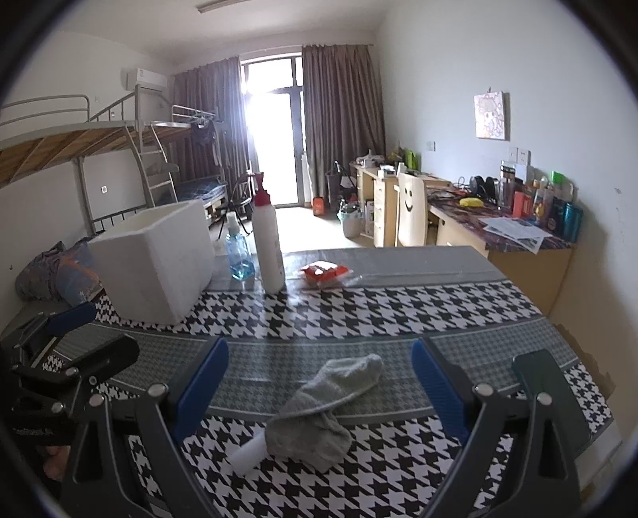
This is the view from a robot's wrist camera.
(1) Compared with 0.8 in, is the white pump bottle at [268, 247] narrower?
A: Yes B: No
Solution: B
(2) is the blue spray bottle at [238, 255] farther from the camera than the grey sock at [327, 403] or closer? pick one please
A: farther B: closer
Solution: A
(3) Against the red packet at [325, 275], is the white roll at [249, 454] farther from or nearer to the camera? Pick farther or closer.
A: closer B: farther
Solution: A
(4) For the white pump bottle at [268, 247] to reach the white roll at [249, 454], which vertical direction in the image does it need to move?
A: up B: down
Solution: B
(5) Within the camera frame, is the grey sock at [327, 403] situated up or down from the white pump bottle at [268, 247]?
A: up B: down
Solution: B
